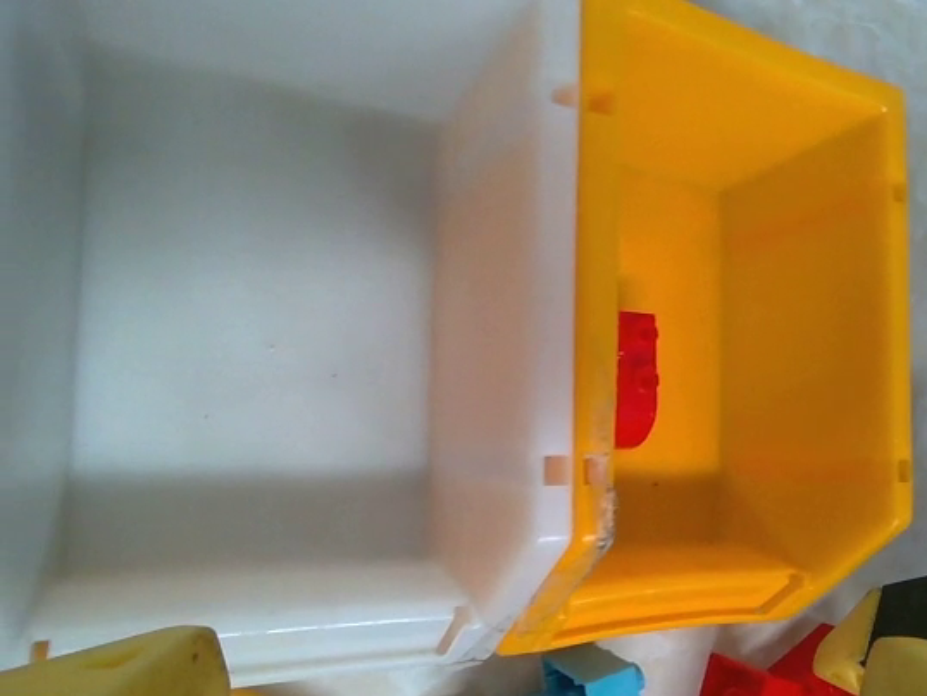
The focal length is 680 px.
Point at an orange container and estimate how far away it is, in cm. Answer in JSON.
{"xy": [745, 167], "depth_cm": 25.5}
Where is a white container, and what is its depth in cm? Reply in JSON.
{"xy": [288, 248], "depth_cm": 20.4}
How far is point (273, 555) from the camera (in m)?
0.20
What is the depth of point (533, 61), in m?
0.16
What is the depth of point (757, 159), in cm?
24.9
